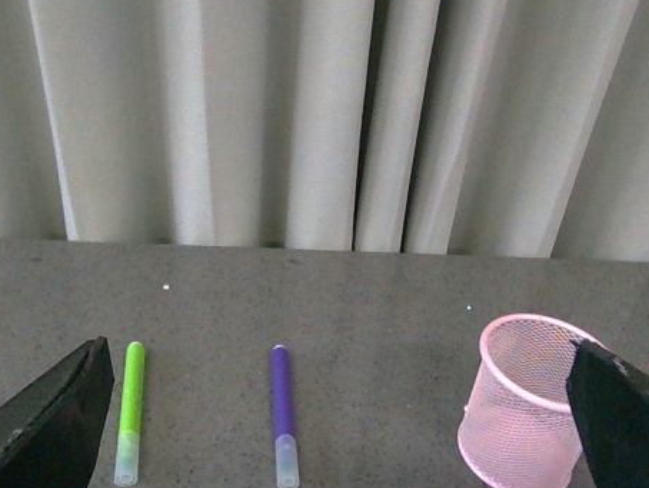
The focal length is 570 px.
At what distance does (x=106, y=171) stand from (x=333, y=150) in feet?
0.81

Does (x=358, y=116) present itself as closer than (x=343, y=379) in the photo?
No

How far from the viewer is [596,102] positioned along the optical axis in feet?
1.92

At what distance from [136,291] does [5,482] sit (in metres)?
0.53

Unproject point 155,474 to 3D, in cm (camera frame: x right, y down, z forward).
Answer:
(-11.8, 16.0, 38.8)

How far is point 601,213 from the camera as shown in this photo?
0.71 m

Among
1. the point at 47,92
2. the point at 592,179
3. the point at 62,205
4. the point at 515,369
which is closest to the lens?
the point at 515,369

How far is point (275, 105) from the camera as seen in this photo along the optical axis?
59.9 cm

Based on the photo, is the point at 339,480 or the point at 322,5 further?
the point at 322,5

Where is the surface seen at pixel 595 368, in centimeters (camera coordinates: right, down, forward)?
(4.4, 2.0, 9.6)

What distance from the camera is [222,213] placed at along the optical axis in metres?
0.64

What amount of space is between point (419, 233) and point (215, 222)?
0.24 m

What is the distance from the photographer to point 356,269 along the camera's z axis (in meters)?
0.64

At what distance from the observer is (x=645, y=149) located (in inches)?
25.84

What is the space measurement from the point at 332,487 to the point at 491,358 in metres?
0.14

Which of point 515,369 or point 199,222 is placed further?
point 199,222

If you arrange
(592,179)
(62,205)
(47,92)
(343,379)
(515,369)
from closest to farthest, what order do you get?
(515,369), (343,379), (47,92), (62,205), (592,179)

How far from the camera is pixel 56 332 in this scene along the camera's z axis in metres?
0.50

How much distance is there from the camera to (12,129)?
1.938ft

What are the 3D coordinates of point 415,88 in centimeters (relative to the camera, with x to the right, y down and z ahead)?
(8.8, -15.2, 56.4)

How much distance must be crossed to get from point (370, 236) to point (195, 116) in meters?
0.24

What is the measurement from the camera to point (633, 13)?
0.54 meters

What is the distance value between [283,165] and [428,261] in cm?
19.9
